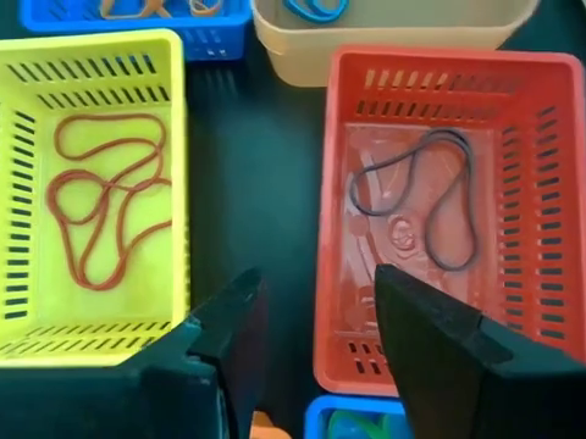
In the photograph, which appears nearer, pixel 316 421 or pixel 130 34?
pixel 316 421

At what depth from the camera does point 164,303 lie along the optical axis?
21.7cm

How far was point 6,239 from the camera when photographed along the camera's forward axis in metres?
0.204

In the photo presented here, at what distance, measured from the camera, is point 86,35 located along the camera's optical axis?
184 mm

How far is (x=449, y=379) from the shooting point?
0.069m

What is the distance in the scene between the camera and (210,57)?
0.753ft

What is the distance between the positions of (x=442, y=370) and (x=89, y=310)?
204mm

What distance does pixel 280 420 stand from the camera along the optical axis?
0.213 m

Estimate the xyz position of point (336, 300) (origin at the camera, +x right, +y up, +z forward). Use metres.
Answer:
(0.023, -0.044, 0.216)

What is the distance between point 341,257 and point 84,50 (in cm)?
16.8

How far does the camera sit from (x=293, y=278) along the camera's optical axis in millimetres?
225

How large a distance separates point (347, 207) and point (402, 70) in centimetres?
7.7

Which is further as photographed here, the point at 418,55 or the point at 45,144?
the point at 45,144

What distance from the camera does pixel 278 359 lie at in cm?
21.8

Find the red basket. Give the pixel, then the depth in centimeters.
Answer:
[443,209], 22.6 centimeters

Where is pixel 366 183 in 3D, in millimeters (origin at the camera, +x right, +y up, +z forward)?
(42, 21, 229)

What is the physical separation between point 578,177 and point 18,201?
27.8 cm

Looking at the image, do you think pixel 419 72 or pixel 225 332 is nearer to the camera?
pixel 225 332
